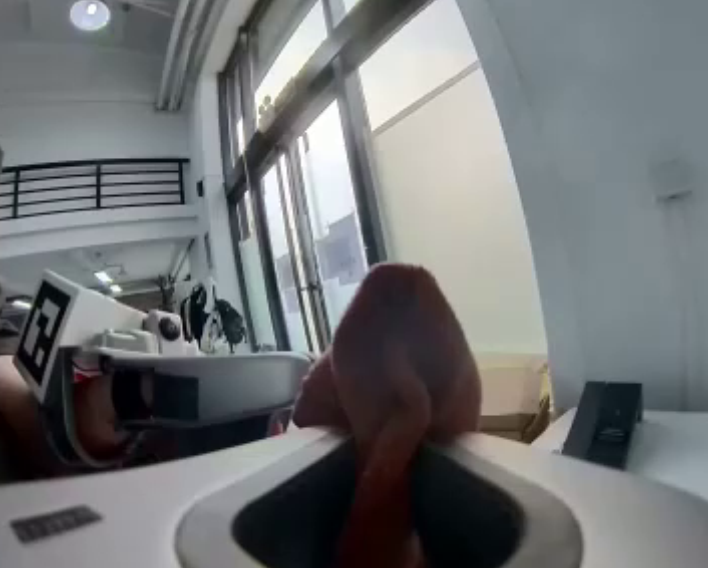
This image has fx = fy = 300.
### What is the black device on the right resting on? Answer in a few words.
A white surface

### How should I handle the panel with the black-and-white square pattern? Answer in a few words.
Hold its edges, keep the pattern uncovered

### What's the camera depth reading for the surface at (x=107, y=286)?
14.8 feet

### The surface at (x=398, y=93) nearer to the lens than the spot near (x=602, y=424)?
No

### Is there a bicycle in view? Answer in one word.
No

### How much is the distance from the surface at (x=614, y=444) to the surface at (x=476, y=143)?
3.8 feet

